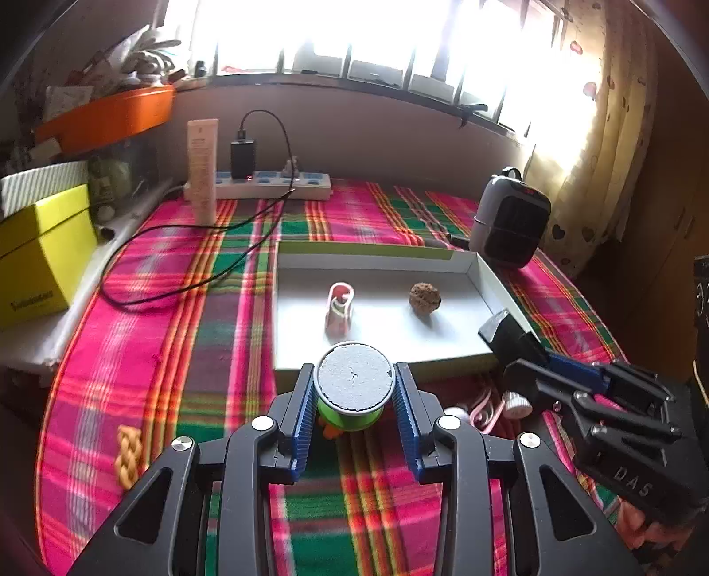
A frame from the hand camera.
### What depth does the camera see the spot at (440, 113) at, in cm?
50.9 cm

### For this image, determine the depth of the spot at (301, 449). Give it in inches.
3.0 in

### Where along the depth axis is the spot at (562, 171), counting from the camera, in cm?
56.6 cm

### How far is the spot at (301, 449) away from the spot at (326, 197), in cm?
41.9 cm

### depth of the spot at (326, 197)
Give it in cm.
43.2 cm

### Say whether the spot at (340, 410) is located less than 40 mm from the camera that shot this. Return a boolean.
false

